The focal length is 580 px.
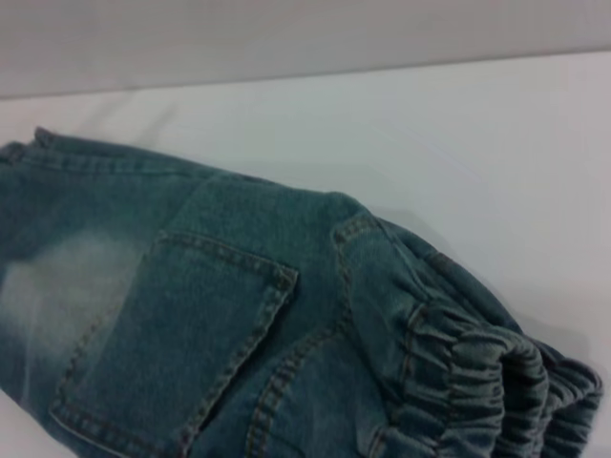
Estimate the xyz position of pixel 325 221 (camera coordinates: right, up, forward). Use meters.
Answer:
(0.007, 0.005, 0.311)

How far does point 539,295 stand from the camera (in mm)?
271

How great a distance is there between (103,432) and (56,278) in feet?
0.407

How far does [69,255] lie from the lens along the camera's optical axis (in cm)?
38.4

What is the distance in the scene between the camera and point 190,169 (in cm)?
38.9

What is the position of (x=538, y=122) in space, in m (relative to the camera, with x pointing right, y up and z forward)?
(0.124, 0.059, 0.320)

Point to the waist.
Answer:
(476, 372)

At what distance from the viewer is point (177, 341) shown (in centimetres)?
30.2

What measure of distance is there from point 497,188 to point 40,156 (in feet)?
1.135

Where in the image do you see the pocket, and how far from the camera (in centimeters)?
(172, 333), 30.6 centimeters

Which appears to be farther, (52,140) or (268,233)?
(52,140)

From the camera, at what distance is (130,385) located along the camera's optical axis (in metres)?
0.299

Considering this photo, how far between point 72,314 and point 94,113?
23.0 cm

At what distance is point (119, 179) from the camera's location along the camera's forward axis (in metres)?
0.406

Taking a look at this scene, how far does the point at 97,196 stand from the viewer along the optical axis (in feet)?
1.333

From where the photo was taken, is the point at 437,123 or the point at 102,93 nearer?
the point at 437,123

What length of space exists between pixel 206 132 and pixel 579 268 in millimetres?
278

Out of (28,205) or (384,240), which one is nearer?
(384,240)

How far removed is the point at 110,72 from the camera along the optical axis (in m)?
0.507
